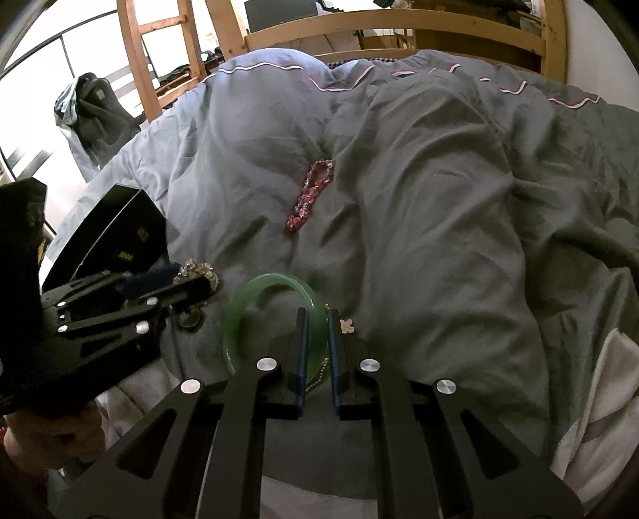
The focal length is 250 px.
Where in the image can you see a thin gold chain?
(320, 373)

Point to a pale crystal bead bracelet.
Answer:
(199, 274)

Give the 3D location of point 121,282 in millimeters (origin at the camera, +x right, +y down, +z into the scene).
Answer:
(-143, 17, 135)

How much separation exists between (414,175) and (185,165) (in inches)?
11.85

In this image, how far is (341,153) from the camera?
19.1 centimetres

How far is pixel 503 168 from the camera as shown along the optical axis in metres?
0.128

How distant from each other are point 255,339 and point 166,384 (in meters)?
0.069

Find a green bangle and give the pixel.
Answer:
(255, 291)

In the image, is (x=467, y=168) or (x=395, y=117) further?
(x=395, y=117)

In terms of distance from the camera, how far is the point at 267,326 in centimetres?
15.0

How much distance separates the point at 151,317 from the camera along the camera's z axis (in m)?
0.109

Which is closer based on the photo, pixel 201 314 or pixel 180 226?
pixel 201 314

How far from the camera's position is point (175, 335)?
5.68 inches

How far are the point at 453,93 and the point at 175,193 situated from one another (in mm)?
299

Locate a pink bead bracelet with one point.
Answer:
(309, 191)

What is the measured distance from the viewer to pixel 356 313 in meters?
0.141

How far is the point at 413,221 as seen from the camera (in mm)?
116

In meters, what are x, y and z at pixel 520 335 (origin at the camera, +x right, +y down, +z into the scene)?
(0.079, 0.030, 0.069)

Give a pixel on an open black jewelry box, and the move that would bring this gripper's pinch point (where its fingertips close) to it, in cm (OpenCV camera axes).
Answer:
[116, 236], offset (-18.1, -5.7, 3.5)

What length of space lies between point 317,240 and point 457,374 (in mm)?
123

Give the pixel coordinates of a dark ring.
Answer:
[189,319]

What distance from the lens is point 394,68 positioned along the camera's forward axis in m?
0.328
